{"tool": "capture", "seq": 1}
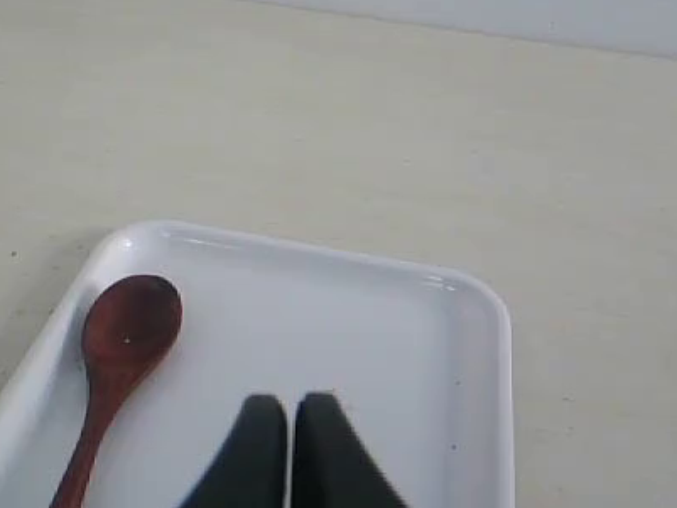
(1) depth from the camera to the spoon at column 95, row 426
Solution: 32.3 centimeters.
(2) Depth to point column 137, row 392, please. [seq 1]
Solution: 34.6 centimeters.
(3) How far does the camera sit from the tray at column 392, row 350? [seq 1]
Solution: 38.0 centimeters.
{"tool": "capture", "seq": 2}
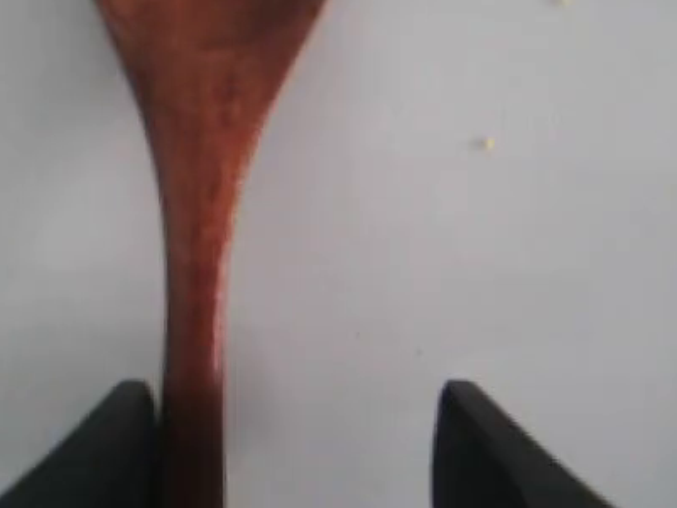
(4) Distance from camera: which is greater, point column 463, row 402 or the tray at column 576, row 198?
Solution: The tray at column 576, row 198.
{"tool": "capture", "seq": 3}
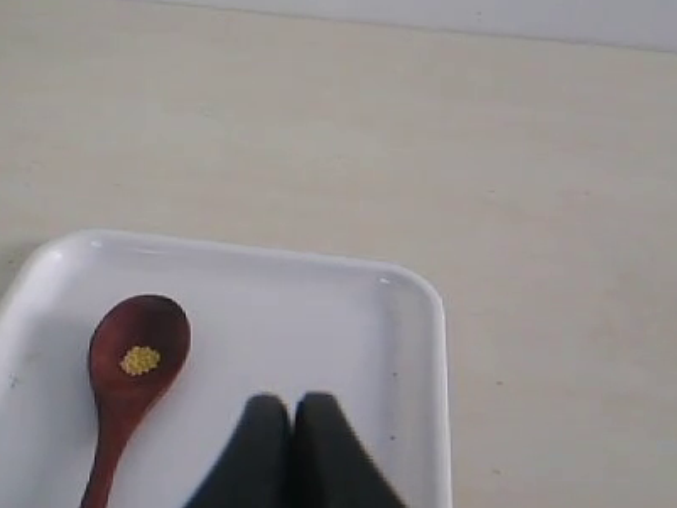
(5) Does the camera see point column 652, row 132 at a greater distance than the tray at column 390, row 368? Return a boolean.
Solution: True
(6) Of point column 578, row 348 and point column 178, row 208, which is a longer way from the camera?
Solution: Point column 178, row 208.
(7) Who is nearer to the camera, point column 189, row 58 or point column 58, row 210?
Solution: Point column 58, row 210.
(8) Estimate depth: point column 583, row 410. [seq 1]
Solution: 36.5 centimeters.
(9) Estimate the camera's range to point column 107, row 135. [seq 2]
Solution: 13.7 centimeters.
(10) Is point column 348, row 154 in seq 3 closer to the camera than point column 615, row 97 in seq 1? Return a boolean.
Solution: True
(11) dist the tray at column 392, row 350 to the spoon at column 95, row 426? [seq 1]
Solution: 13.4 centimeters.
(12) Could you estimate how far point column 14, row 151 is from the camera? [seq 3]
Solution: 48.6 centimeters.
